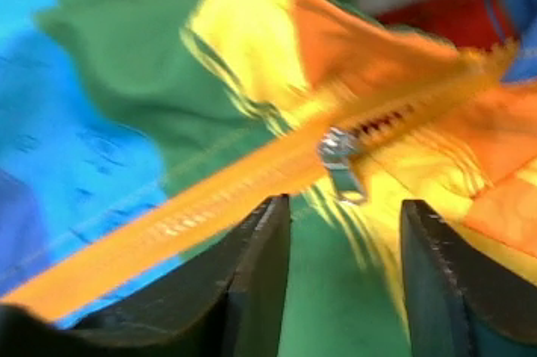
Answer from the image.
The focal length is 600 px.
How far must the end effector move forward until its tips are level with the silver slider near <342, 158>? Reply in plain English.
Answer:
The forward offset of the silver slider near <342, 158> from the gripper's fingertips along the gripper's pointing direction is 0.6in.
